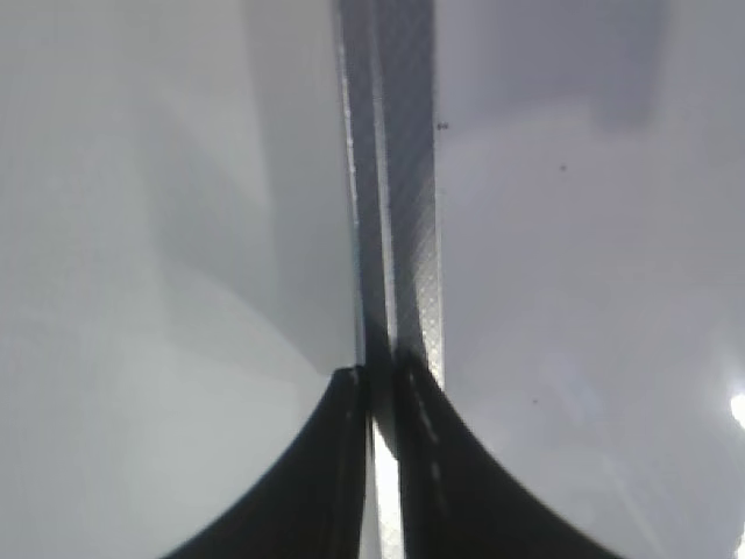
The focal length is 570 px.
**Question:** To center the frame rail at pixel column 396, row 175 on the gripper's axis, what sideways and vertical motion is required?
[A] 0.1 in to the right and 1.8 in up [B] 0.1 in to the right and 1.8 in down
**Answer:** [A] 0.1 in to the right and 1.8 in up

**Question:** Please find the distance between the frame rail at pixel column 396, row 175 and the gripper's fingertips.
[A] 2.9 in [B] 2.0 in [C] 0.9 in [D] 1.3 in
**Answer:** [B] 2.0 in

